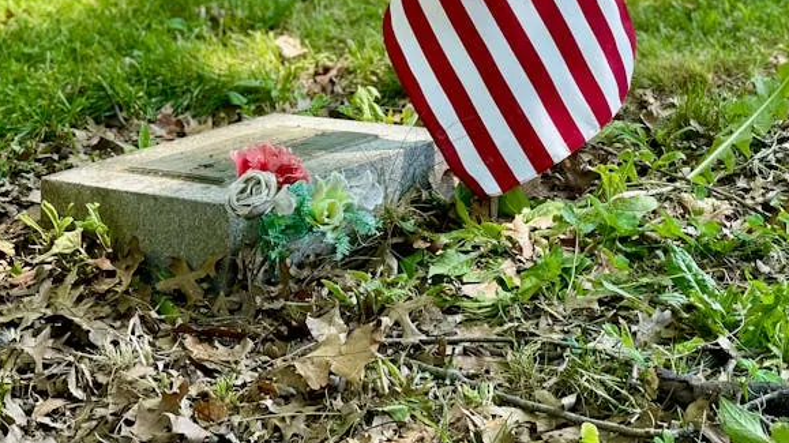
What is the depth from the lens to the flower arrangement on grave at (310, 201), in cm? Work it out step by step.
Edge pixels: (228, 207), (374, 208)
Physical size across the line of sight ≈ 35.8 cm
Size in pixels = √((374 − 228)² + (208 − 207)²) = 146 px
Focal length ≈ 1410 px
Depth = focal length × physical size / size in pixels = 1410 × 35.8 / 146 = 345.7 cm
